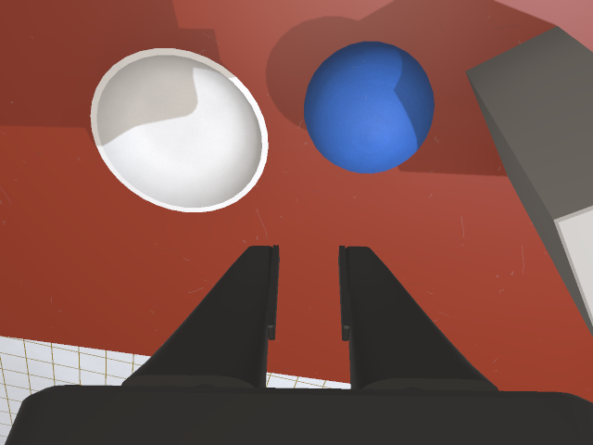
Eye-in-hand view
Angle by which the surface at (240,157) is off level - 37 deg
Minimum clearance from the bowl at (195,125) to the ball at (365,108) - 2 centimetres
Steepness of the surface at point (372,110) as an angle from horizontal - 23 deg
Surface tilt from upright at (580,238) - 90 deg
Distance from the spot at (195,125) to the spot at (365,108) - 10 centimetres
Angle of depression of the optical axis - 54 deg
